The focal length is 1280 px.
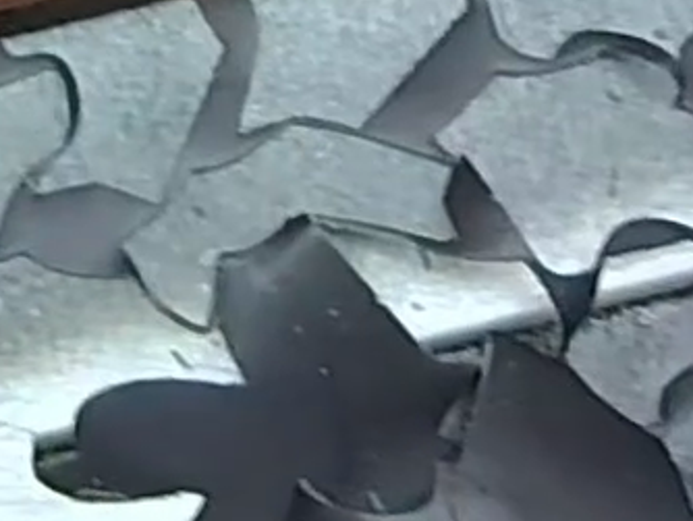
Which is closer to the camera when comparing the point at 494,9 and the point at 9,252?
the point at 9,252

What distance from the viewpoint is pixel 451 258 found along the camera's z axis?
20.41 inches

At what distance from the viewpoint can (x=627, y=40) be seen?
0.554 meters

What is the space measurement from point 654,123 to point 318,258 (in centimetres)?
15.9

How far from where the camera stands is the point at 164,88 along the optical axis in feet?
1.737

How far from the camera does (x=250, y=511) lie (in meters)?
0.498

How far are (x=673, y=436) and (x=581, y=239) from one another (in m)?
0.093

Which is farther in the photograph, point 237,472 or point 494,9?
point 494,9

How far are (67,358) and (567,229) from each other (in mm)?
209

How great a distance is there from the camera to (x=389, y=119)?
21.08 inches

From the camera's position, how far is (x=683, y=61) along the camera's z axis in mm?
558

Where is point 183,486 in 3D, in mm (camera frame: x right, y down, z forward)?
(-63, 88, 492)

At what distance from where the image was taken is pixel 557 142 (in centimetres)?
54.3

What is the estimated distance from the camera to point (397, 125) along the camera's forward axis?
0.535m

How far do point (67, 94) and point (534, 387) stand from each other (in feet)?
0.738

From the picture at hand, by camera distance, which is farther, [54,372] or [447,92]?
[447,92]

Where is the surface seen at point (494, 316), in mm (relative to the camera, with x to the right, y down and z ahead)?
(59, 23, 515)

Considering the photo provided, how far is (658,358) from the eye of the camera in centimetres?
55.6

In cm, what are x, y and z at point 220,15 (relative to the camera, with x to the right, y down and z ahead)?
(-5.3, -10.2, 54.1)

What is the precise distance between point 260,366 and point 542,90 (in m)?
0.169

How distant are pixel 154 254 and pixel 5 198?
0.212 feet
